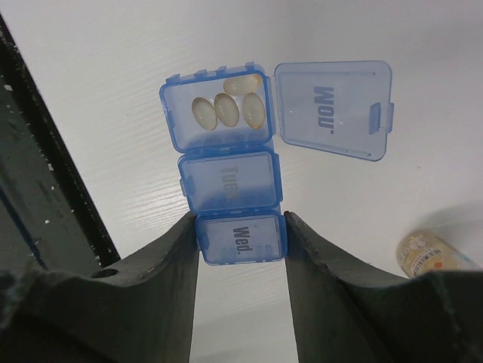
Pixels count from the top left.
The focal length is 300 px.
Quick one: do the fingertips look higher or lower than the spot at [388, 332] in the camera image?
higher

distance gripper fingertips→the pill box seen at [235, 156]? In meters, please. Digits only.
0.046

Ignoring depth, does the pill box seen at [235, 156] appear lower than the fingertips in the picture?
no

